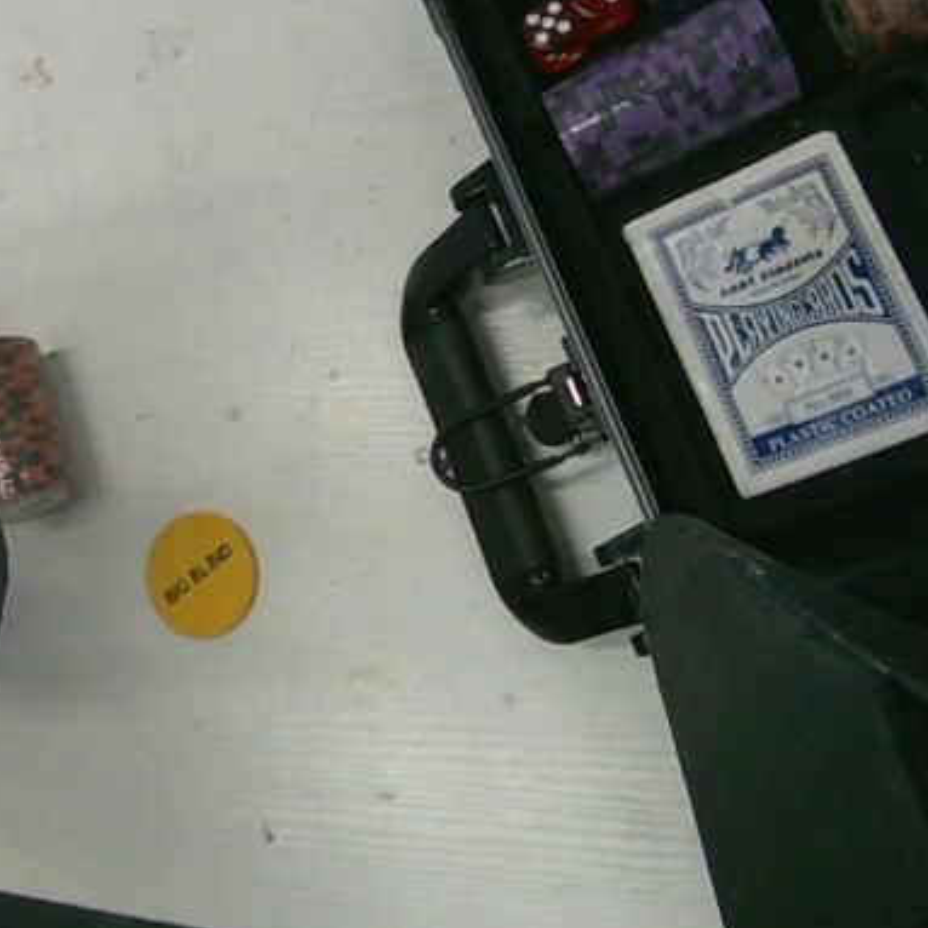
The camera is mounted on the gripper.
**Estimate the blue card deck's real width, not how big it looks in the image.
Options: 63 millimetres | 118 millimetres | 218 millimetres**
63 millimetres

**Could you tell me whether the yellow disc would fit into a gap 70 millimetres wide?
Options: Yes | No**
Yes

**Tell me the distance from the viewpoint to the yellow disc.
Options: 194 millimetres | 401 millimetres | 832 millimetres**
401 millimetres

